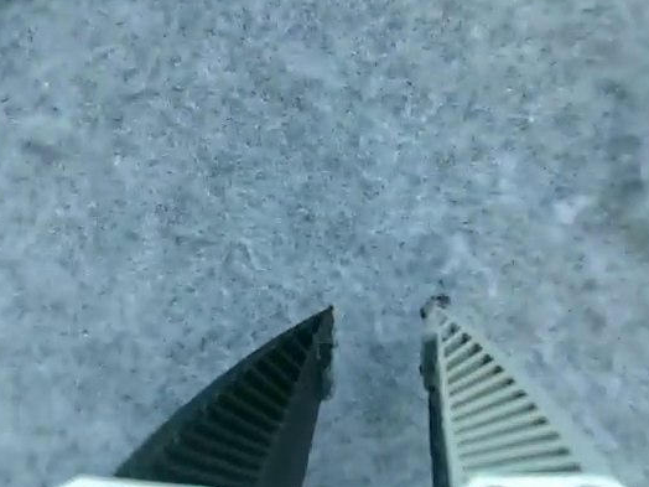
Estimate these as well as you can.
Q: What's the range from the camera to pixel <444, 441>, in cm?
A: 8.9 cm
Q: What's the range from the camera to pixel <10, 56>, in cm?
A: 16.0 cm
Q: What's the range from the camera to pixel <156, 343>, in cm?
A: 14.5 cm
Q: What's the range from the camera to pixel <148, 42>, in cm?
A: 15.3 cm
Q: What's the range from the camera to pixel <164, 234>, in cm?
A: 14.8 cm
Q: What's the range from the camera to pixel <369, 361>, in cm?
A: 13.5 cm
